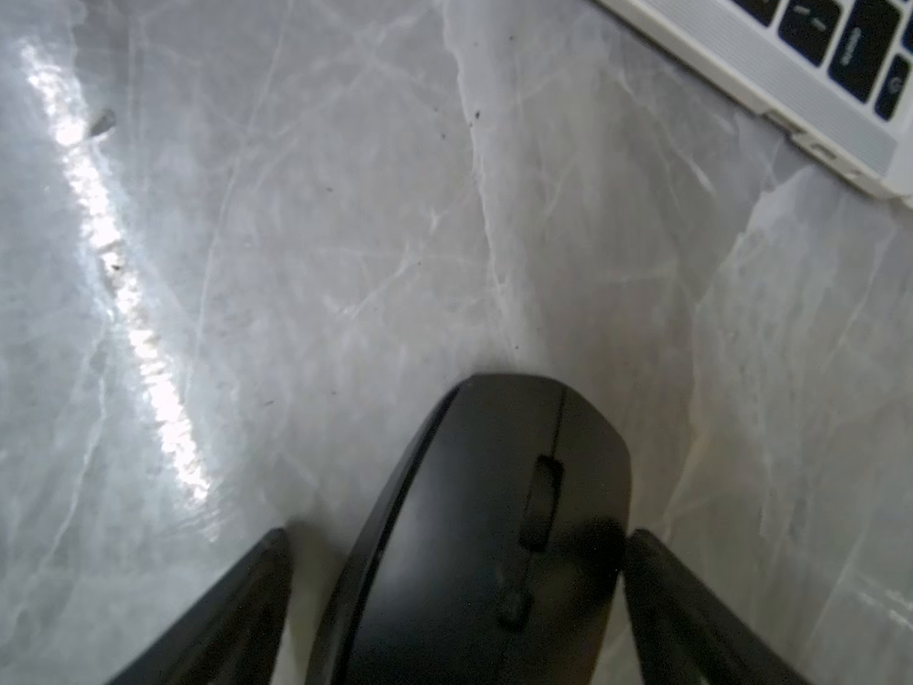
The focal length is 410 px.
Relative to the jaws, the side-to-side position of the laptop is 4.6 inches right.
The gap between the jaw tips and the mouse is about 0.6 inches.
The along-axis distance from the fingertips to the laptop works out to 2.7 inches.
